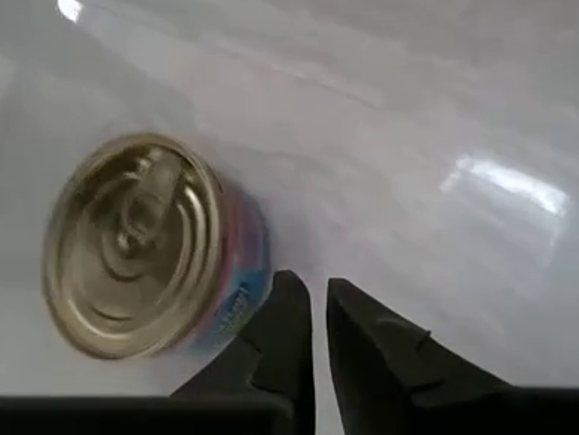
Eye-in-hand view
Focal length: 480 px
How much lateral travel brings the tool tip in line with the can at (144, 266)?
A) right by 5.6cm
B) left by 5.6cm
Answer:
B
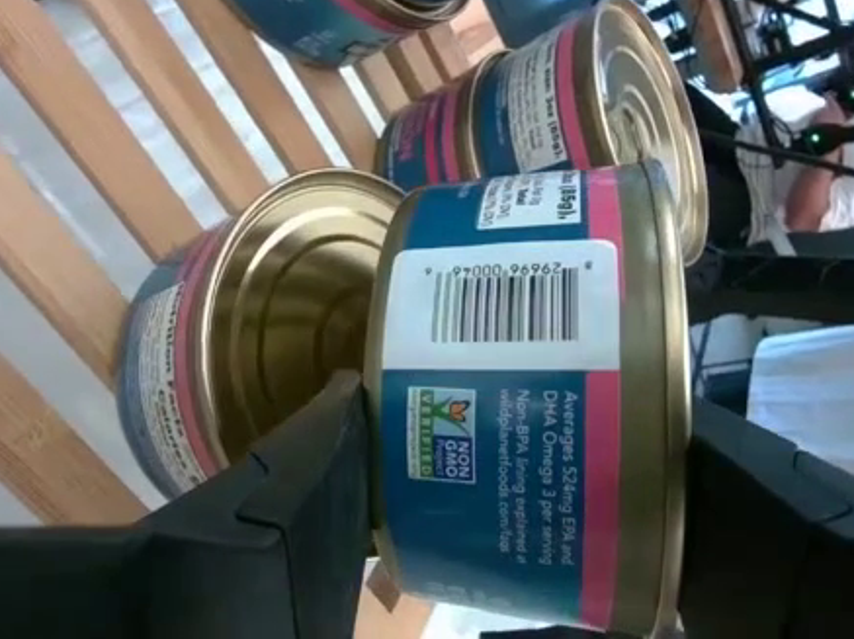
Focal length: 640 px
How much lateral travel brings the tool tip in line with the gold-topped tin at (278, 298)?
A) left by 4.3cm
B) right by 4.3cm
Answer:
A
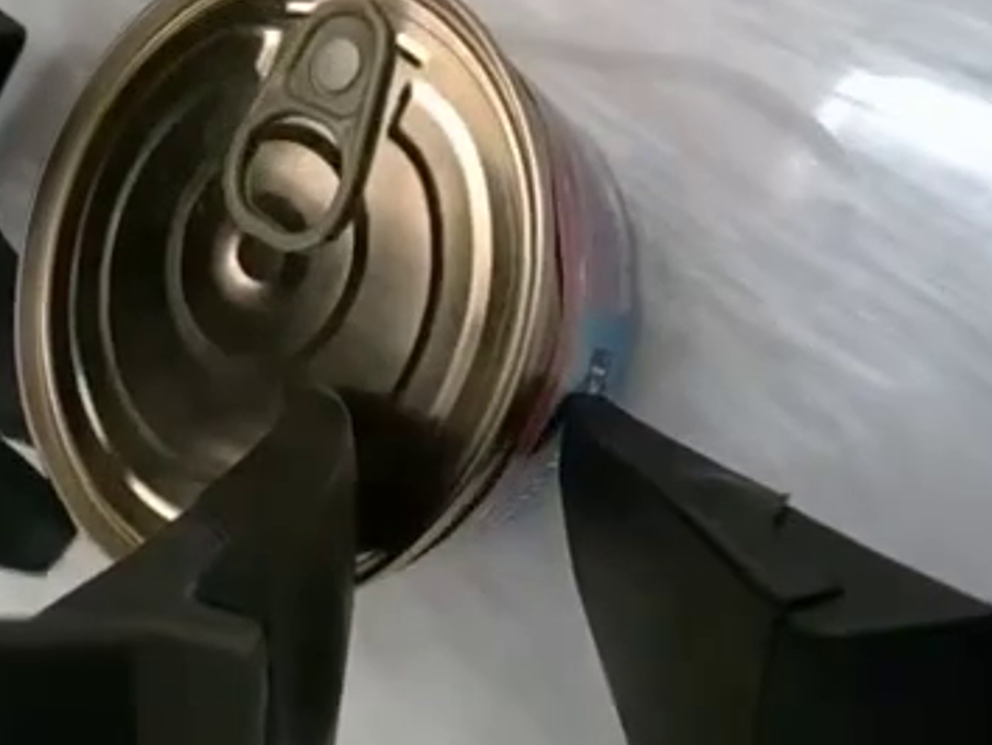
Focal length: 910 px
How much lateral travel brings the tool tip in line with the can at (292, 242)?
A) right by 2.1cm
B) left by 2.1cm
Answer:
B
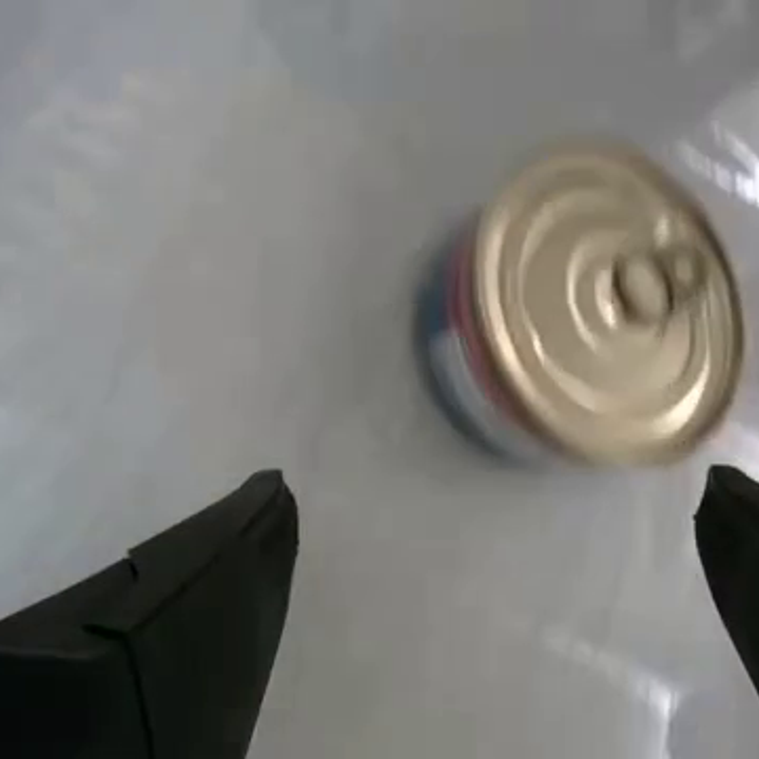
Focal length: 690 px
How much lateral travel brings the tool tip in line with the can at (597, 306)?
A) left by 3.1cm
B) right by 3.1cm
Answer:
B
